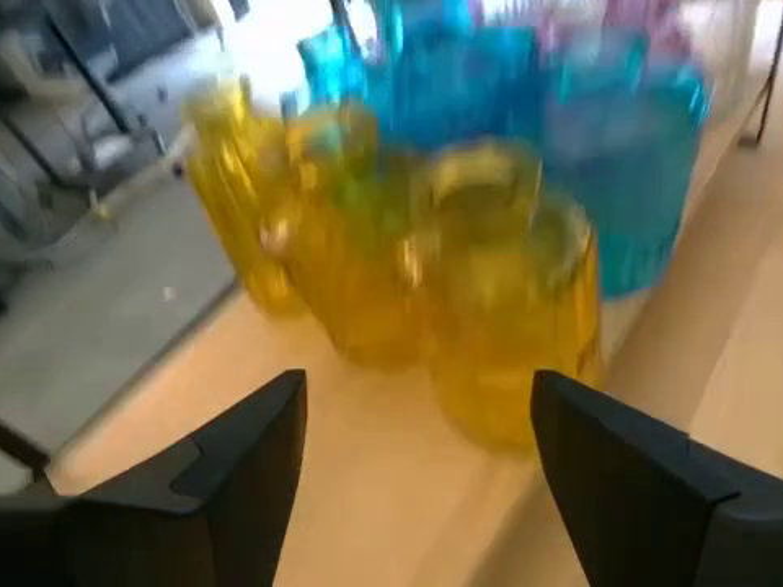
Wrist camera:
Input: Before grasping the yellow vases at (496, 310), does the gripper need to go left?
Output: No.
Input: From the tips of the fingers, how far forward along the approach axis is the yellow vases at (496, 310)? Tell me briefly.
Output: Approximately 45 mm.
